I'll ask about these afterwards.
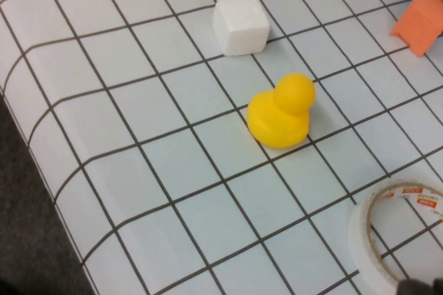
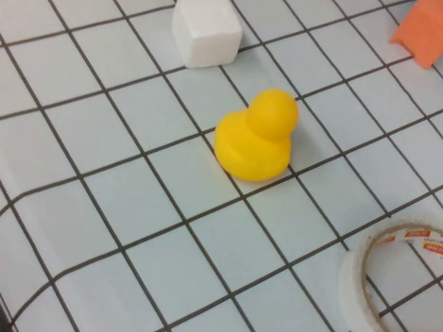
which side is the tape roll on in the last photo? right
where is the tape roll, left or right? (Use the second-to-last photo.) right
